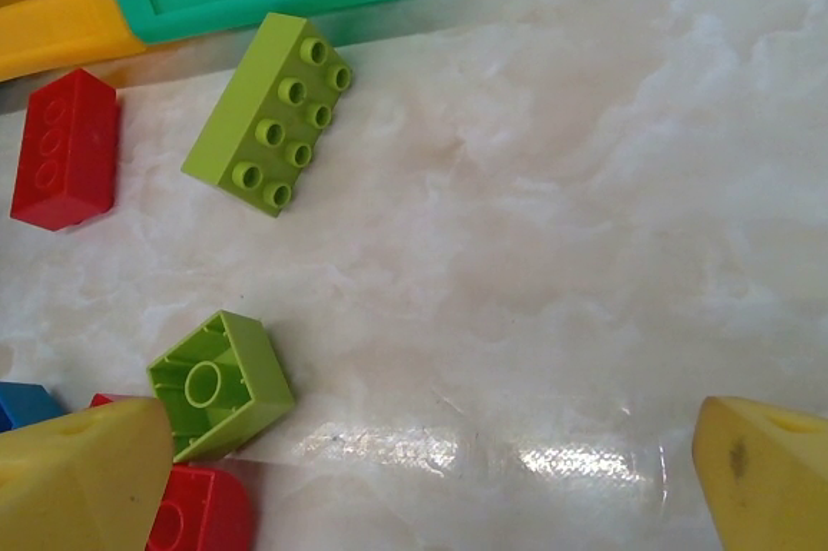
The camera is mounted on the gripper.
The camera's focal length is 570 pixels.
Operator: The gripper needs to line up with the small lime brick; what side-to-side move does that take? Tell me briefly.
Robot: Best guess: 6.0 centimetres left.
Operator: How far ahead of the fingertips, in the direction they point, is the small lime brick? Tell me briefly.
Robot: 5.5 centimetres or so.
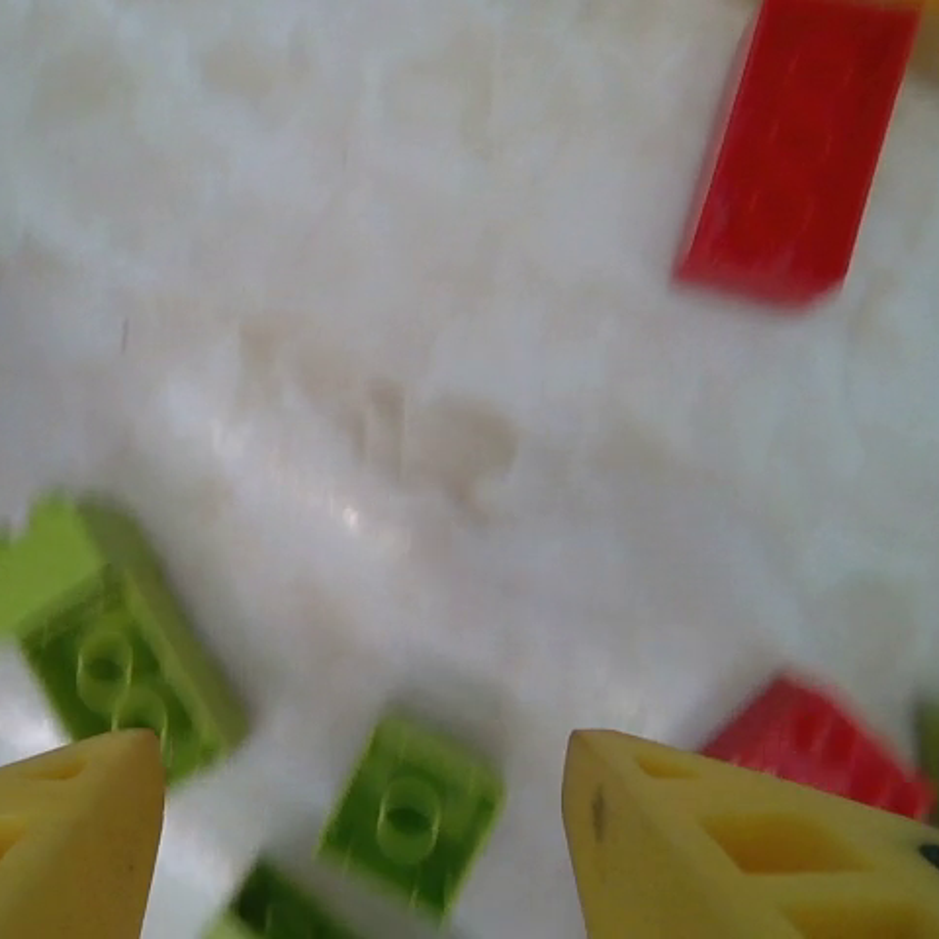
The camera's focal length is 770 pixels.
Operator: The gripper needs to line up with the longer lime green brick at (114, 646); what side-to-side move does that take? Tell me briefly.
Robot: Best guess: 5.6 centimetres left.
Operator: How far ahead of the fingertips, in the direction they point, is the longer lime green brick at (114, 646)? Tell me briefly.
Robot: 7.3 centimetres or so.
